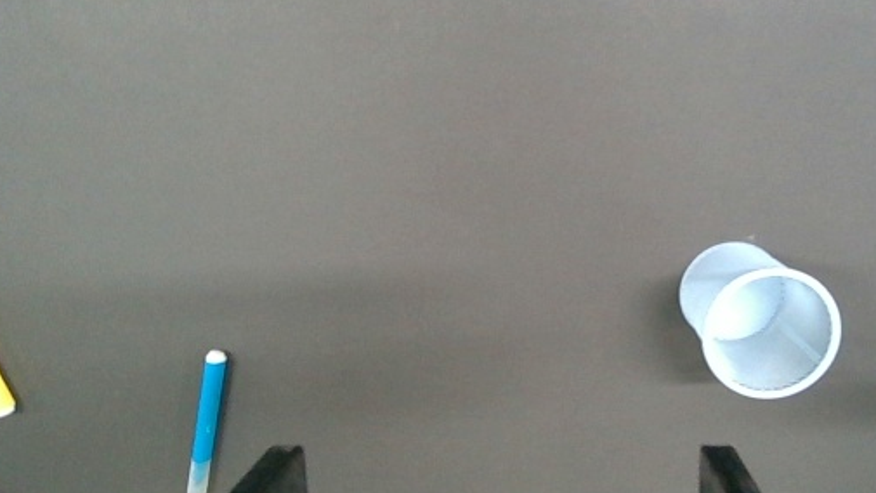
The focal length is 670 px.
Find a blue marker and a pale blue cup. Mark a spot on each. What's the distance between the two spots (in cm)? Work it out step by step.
Blue marker: at (214, 361), depth ≈ 53.5 cm
Pale blue cup: at (765, 318), depth ≈ 52.4 cm
Gap in the image plane ≈ 43.9 cm
Depth gap = 53.5 - 52.4 = 1.1 cm
Distance = sqrt(gap in the image plane^2 + depth gap^2) = sqrt(43.9^2 + 1.1^2) = 43.9 cm
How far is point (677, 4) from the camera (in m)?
0.48
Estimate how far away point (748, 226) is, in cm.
51.9
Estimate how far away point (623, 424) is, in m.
0.56
